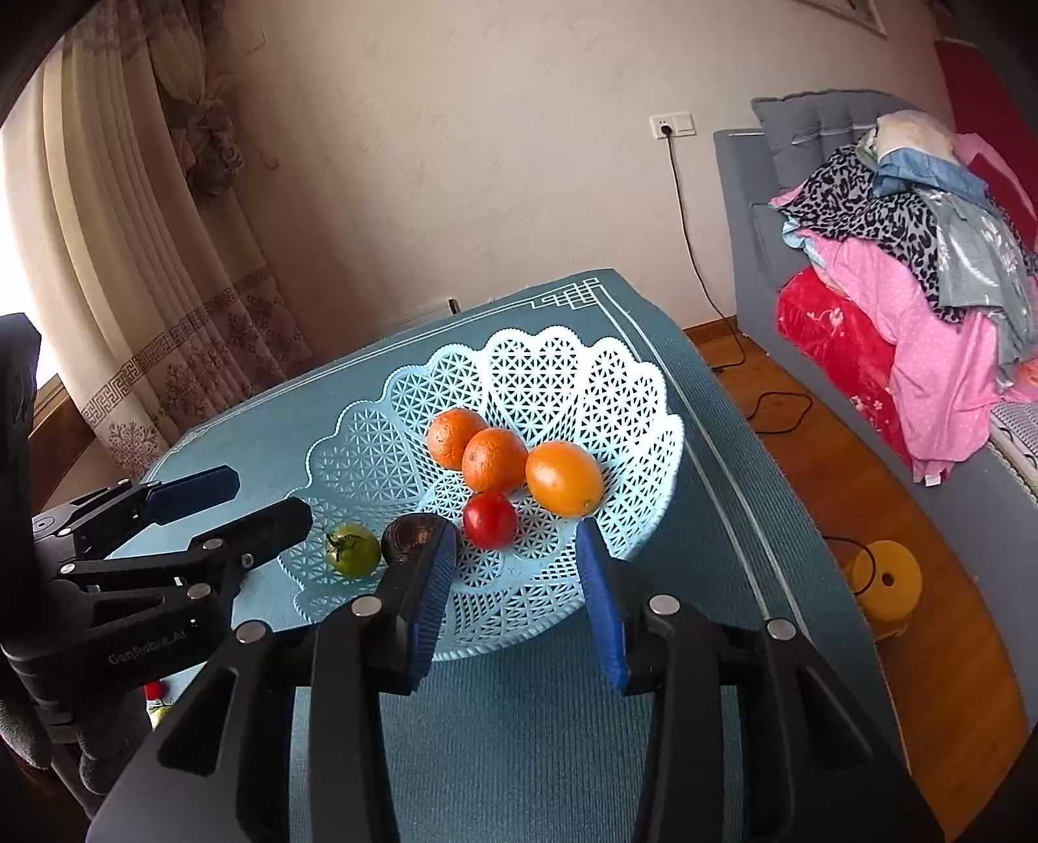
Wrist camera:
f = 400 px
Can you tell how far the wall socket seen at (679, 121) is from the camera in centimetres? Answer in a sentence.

In this image, the depth of the wall socket seen at (679, 121) is roughly 102.9 centimeters.

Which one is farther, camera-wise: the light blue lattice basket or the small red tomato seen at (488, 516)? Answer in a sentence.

From the camera's viewpoint, the farther of the light blue lattice basket and the small red tomato seen at (488, 516) is the light blue lattice basket.

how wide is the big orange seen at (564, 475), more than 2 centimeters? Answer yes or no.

yes

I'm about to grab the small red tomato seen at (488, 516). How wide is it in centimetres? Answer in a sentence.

Edge to edge, the small red tomato seen at (488, 516) spans 2.7 centimeters.

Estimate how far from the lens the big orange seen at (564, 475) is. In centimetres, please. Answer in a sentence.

The camera's distance to the big orange seen at (564, 475) comes out to 19.1 centimeters.

